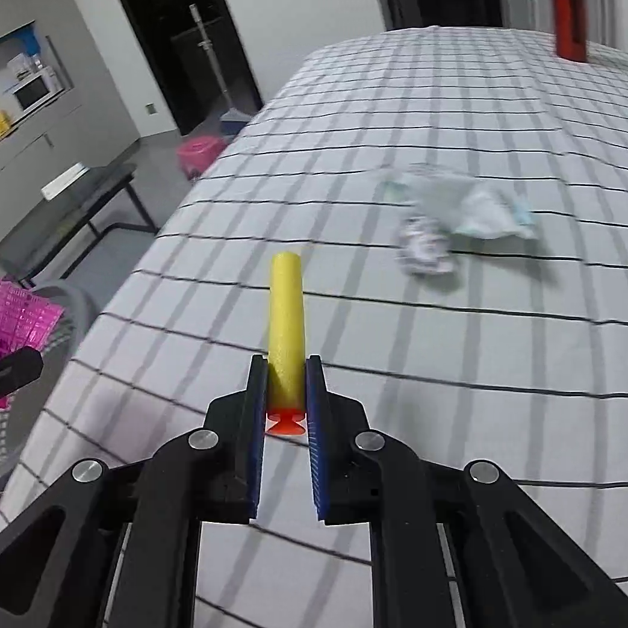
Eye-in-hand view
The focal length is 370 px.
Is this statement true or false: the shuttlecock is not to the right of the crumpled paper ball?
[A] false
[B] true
B

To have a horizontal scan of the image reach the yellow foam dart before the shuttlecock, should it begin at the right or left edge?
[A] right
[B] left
A

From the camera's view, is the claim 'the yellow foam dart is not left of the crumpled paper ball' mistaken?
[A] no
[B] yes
B

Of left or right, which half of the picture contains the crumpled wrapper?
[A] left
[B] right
B

